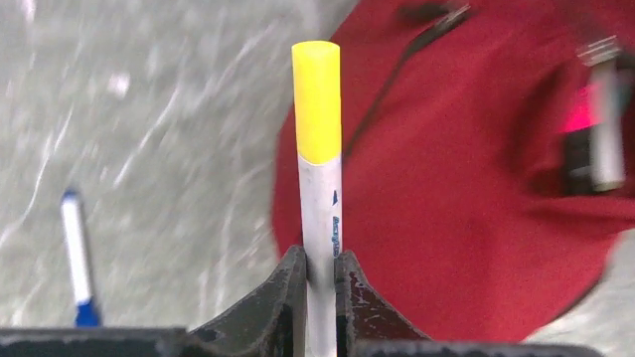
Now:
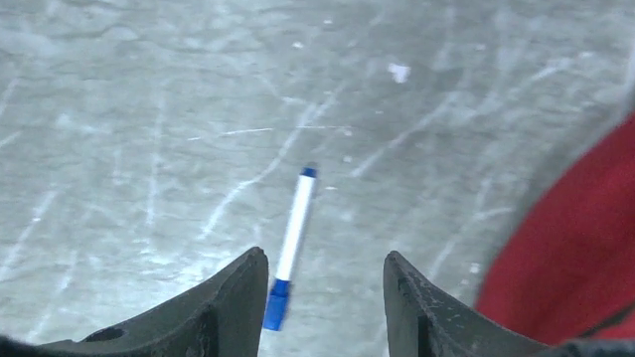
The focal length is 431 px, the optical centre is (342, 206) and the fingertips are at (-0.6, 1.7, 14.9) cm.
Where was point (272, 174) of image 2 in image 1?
[35, 211]
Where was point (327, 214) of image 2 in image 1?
[105, 227]
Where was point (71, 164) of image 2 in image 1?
out of view
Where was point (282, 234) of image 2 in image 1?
[66, 263]
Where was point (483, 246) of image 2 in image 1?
[259, 200]
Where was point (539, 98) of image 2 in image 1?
[251, 69]
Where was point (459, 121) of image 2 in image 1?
[192, 108]
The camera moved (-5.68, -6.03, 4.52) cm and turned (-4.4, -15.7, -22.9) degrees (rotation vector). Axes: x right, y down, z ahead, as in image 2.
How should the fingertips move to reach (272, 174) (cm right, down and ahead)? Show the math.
Match in image 1: (35, 211)
Lens distortion: small
Corrected for the turn = (35, 211) rotated by (4.4, 15.7, 22.9) degrees = (207, 96)
Disparity in y = 96 - 174 = -78 px
Pixels from centre = 96 - 206 = -110 px
Depth = (focal length * move down - pixels from centre * move ahead) / disparity = (431 * (-6.03) - (-110) * 4.52) / (-78) = (-2598.93 - (-497.2)) / (-78) = -2101.73 / (-78) = 26.9 cm
Right of the camera = (x - centre x) * depth / focal length = (272 - 342) * 26.9 / 431 = -4.4 cm
Down from the camera = (y - centre y) * depth / focal length = (174 - 206) * 26.9 / 431 = -2.0 cm
Offset = (right, down, depth) - fingertips = (-4.4, -2.0, 26.9) - (-0.6, 1.7, 14.9) = (-3.8, -3.7, 12.0) cm
Between the fingers? no
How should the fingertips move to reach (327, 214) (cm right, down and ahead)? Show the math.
Match in image 1: (105, 227)
Lens distortion: small
Corrected for the turn = (105, 227) rotated by (4.4, 15.7, 22.9) degrees = (253, 131)
Disparity in y = 131 - 214 = -83 px
Pixels from centre = 131 - 206 = -75 px
Depth = (focal length * move down - pixels from centre * move ahead) / disparity = (431 * (-6.03) - (-75) * 4.52) / (-83) = (-2598.93 - (-339)) / (-83) = -2259.93 / (-83) = 27.2 cm
Right of the camera = (x - centre x) * depth / focal length = (327 - 342) * 27.2 / 431 = -0.9 cm
Down from the camera = (y - centre y) * depth / focal length = (214 - 206) * 27.2 / 431 = 0.5 cm
Offset = (right, down, depth) - fingertips = (-0.9, 0.5, 27.2) - (-0.6, 1.7, 14.9) = (-0.3, -1.2, 12.3) cm
Between the fingers? no
